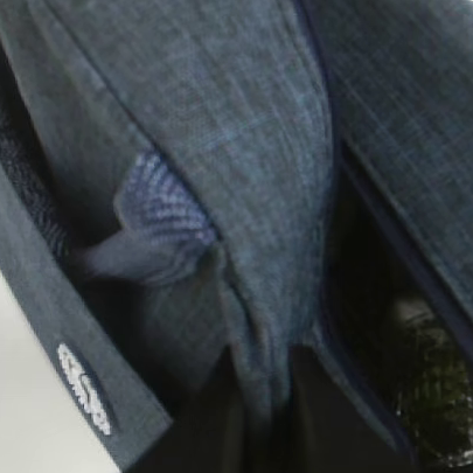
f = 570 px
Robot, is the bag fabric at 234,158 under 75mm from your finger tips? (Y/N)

Y

